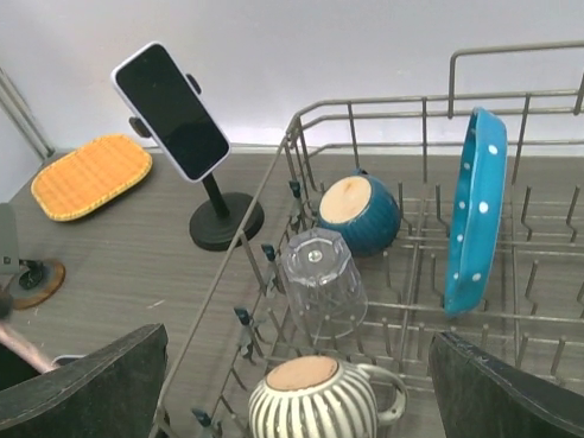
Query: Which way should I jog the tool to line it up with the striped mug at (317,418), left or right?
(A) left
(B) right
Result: B
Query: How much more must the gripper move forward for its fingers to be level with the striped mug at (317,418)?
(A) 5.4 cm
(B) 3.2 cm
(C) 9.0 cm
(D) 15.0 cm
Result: A
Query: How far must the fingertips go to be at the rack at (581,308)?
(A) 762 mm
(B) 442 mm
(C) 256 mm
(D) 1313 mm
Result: B
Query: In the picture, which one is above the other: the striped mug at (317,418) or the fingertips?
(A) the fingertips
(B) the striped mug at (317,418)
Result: A
